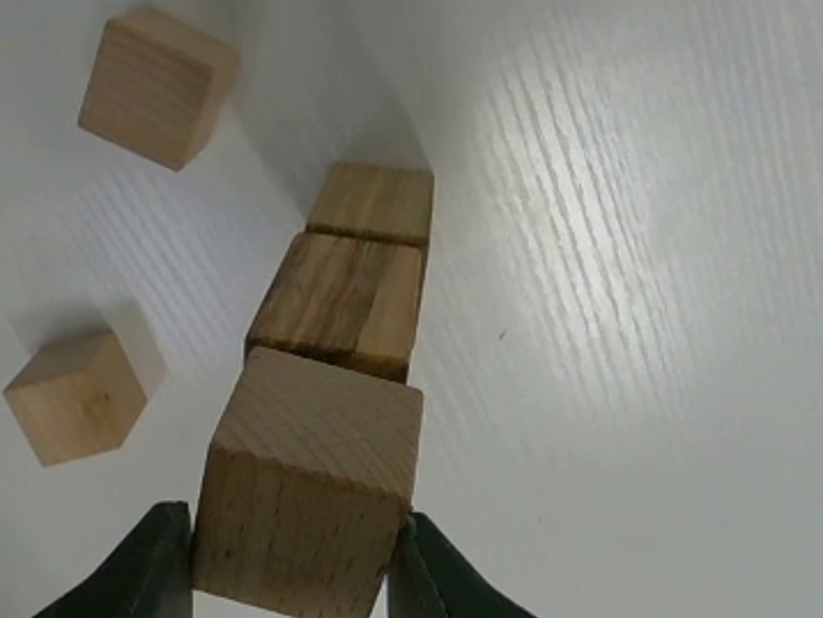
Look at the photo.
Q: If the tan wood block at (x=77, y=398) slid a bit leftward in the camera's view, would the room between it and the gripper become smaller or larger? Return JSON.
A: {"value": "larger"}
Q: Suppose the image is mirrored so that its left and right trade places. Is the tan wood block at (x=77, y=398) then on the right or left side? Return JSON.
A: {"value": "right"}
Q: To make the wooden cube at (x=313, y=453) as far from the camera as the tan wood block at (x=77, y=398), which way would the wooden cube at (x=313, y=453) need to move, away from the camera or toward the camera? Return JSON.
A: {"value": "away from the camera"}
